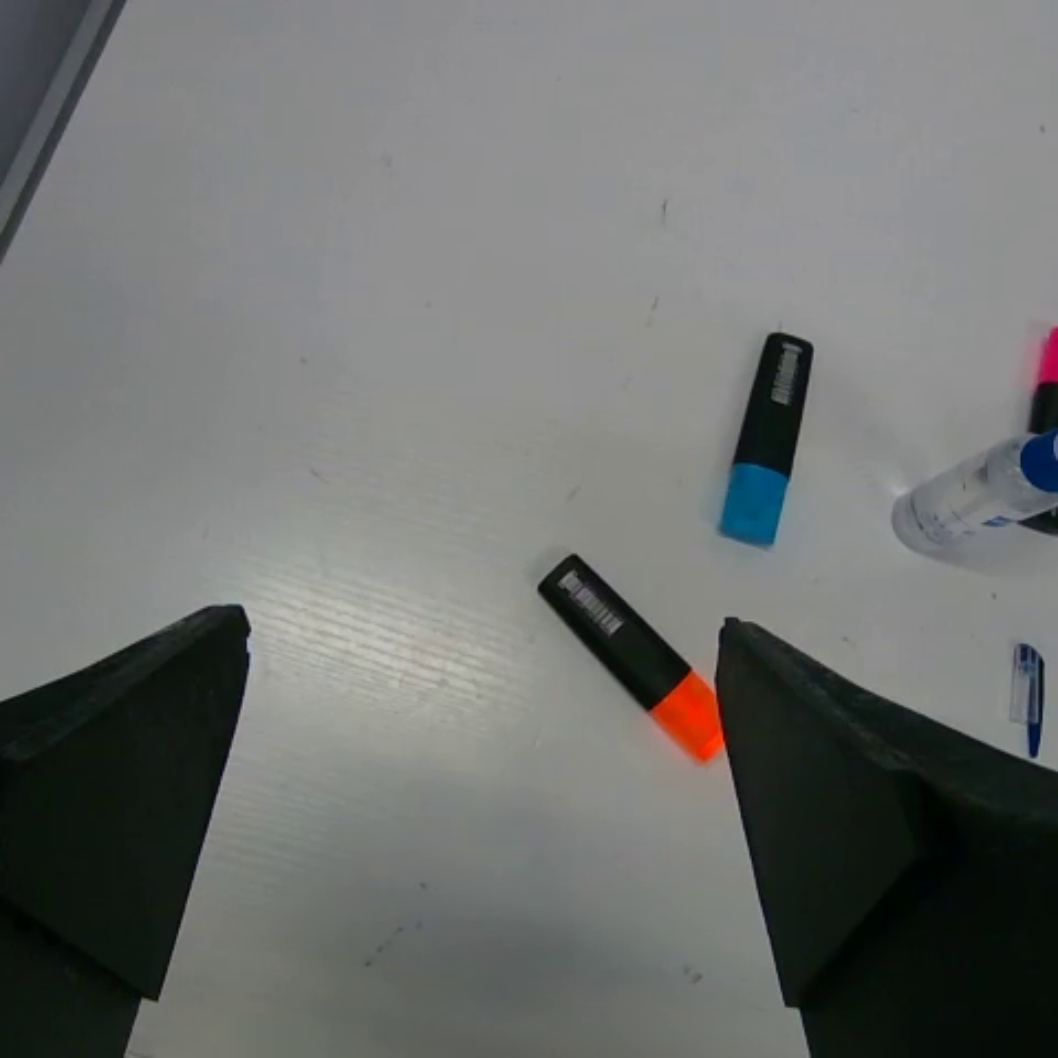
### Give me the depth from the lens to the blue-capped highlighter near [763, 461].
roughly 39.6 cm

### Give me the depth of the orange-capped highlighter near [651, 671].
roughly 36.9 cm

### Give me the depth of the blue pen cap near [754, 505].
roughly 39.2 cm

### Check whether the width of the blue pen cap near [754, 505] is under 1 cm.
no

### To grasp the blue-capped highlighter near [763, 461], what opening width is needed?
roughly 2.6 cm

